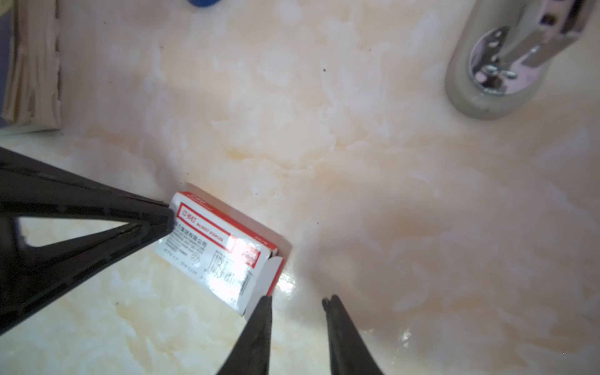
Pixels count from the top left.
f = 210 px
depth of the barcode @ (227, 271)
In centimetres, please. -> 12 centimetres
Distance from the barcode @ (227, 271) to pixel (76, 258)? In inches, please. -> 3 inches
